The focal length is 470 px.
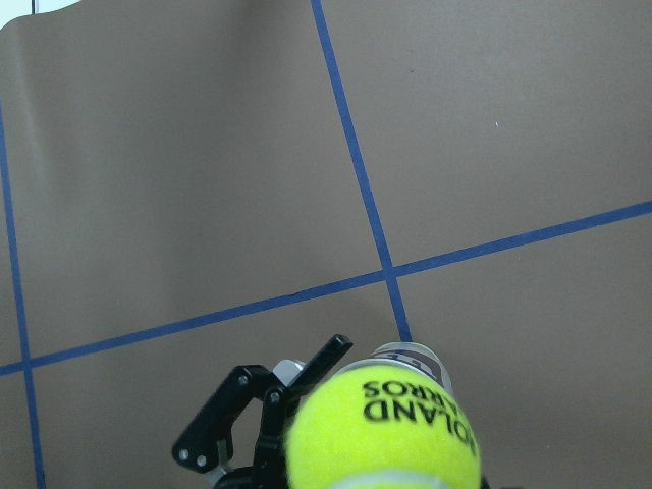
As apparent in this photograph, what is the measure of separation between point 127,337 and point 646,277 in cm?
49.1

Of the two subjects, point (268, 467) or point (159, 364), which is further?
point (159, 364)

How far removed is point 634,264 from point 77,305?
0.54m

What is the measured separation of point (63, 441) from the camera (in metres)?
0.49

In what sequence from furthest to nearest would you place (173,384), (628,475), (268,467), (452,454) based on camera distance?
1. (173,384)
2. (628,475)
3. (268,467)
4. (452,454)

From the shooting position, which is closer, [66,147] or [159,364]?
[159,364]

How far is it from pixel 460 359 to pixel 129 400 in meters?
0.33

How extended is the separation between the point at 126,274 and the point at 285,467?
346mm

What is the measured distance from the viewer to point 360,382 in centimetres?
13.8

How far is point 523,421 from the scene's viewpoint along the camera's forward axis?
0.40 metres

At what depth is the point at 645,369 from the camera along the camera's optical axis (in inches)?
15.31

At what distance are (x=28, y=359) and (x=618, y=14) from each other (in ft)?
2.25

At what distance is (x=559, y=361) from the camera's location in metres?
0.40

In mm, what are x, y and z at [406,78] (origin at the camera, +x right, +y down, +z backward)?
(79, -161, -461)

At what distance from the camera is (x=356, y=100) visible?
0.47 meters

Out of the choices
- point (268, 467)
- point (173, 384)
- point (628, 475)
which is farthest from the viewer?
point (173, 384)

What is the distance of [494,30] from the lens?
1.473 feet

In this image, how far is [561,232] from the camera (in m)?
0.41

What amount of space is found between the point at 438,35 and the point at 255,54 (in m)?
0.19

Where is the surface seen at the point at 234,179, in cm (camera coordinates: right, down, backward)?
(-9.4, -6.5, -48.5)

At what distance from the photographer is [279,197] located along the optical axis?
0.47 metres

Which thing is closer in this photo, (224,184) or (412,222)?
(412,222)

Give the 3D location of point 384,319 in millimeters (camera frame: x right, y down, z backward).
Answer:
(54, 71, -437)
